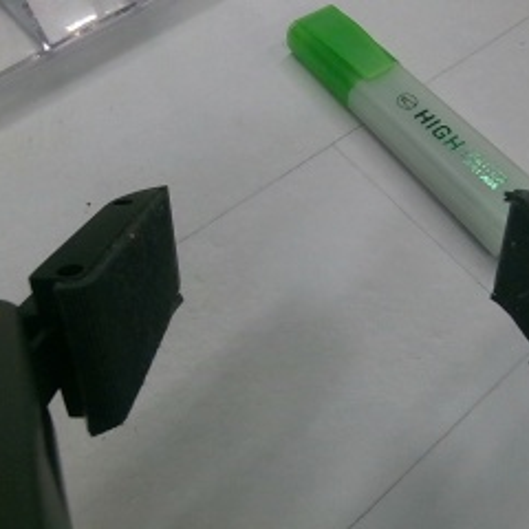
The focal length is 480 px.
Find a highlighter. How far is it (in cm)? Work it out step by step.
Position in the image: (413, 124)
Endpoints: (385, 149), (437, 98)
Size in the image = √((437 − 385)² + (149 − 98)²) = 73 px
True size ≈ 2.4 cm
Depth = focal length × true size / size in the image = 480 × 2.4 / 73 = 15.8 cm
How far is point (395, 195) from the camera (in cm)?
15.9
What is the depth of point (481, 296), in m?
0.143
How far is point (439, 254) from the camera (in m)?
0.149
